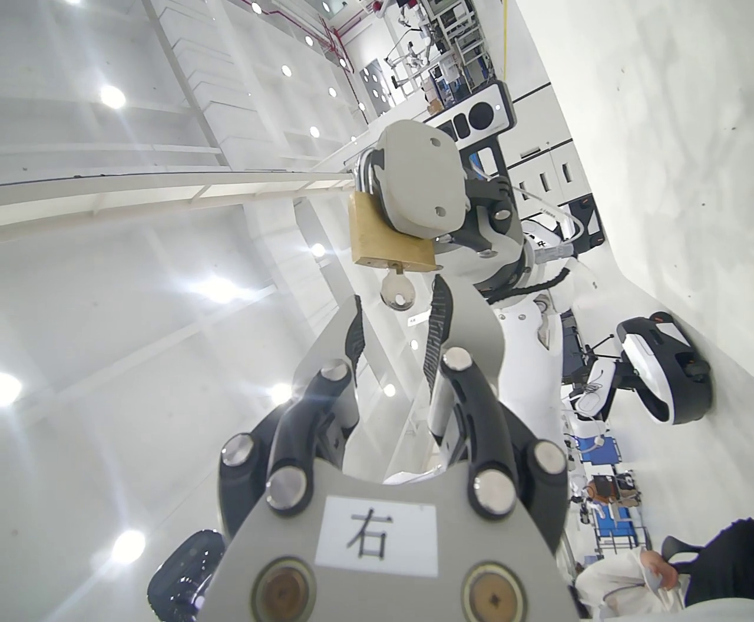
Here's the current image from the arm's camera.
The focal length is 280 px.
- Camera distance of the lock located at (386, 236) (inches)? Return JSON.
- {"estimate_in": 5.0}
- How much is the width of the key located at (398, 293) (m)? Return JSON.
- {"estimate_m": 0.017}
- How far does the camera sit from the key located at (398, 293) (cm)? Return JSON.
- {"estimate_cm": 13.1}
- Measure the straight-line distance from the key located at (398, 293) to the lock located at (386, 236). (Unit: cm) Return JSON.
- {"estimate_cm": 2.6}
